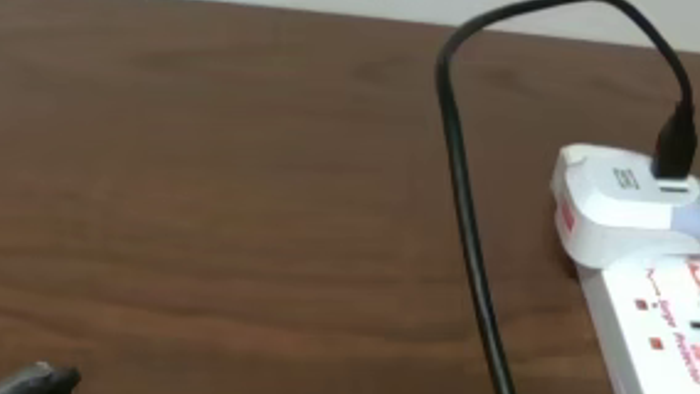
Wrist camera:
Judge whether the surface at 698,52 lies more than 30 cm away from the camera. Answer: yep
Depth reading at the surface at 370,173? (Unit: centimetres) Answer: 43.1 cm
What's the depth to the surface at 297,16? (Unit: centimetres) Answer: 60.0 cm
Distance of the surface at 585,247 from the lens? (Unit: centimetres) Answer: 34.2 cm
